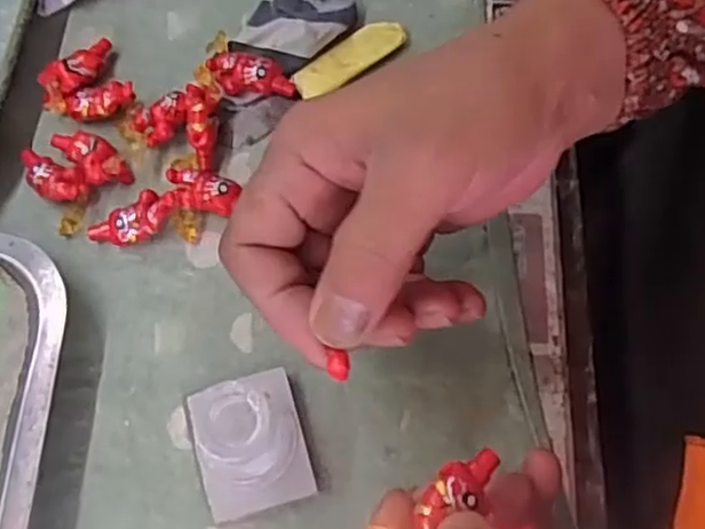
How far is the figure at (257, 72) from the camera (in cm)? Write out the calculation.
Edge pixels: (209, 73), (289, 76)
Real size ≈ 3.8 cm
Apparent size = √((289 − 209)² + (76 − 73)²) = 80 px
Focal length ≈ 780 px
Depth = focal length × real size ÷ apparent size = 780 × 3.8 ÷ 80 = 37.0 cm
